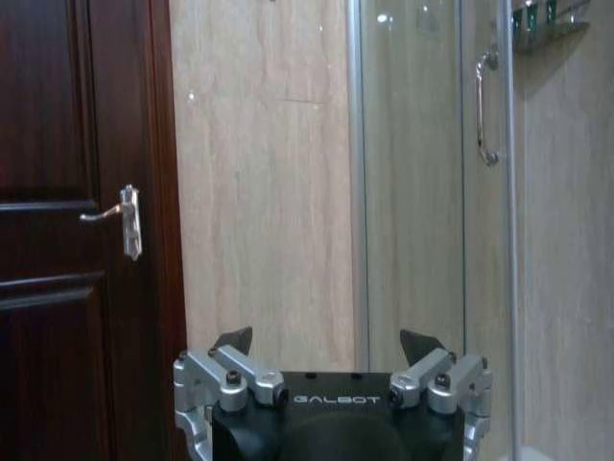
At what distance from the camera does the dark door at (77, 220) appear? Approximately 74.7 centimeters.
At what distance from the camera does pixel (572, 356) appear? Approximately 110.4 centimeters.
At what distance from the camera does pixel (580, 238) appear? Approximately 107.3 centimeters.
At what distance from the camera does pixel (408, 308) appear? Approximately 76.1 centimeters.
At what distance from the camera does pixel (267, 439) appear? Approximately 11.0 centimeters.
